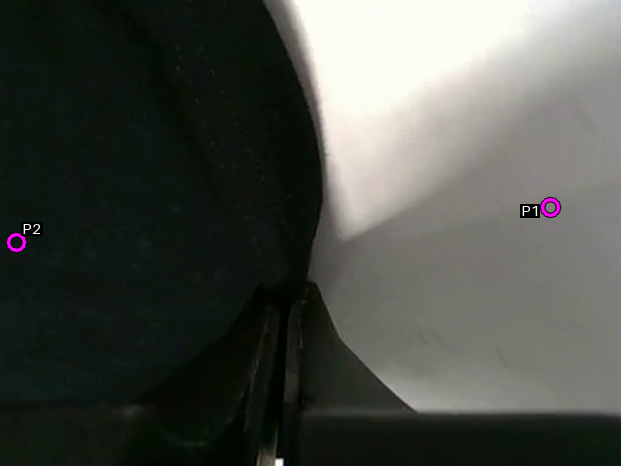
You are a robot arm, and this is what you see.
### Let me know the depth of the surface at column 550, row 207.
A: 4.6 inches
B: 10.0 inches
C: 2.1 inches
A

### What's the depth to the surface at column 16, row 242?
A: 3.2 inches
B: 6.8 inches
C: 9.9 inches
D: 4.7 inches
B

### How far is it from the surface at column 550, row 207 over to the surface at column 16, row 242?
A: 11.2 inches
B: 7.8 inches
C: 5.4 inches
C

